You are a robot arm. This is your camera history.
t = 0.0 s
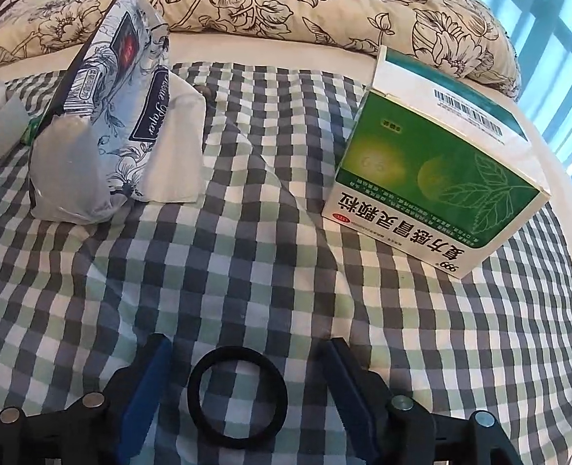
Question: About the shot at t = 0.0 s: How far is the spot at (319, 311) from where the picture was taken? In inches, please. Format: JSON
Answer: {"estimate_in": 4.7}

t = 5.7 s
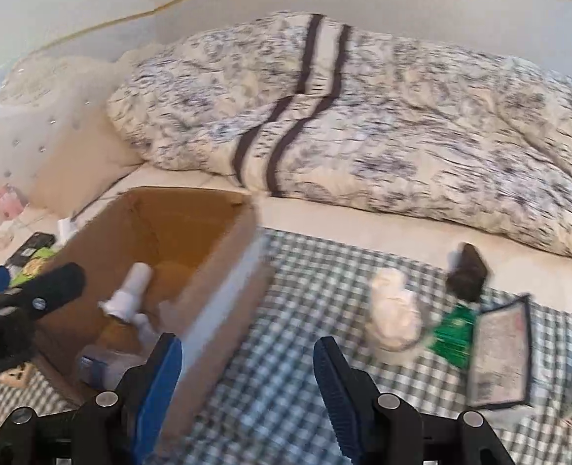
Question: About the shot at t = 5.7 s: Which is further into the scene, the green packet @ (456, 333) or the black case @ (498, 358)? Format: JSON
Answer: {"estimate": "green packet"}

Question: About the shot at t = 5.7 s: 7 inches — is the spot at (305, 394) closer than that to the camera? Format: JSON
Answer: {"estimate": false}

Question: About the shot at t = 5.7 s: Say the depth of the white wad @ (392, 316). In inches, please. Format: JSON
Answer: {"estimate_in": 12.1}

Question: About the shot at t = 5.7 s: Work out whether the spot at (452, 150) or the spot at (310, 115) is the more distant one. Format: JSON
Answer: {"estimate": "spot at (310, 115)"}

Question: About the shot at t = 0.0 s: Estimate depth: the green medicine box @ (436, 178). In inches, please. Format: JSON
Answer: {"estimate_in": 4.5}

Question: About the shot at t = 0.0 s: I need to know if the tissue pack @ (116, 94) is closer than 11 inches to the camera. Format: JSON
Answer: {"estimate": true}

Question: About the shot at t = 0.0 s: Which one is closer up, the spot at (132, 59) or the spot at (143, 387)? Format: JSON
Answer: {"estimate": "spot at (143, 387)"}

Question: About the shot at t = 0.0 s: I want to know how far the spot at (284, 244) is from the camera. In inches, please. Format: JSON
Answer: {"estimate_in": 5.4}

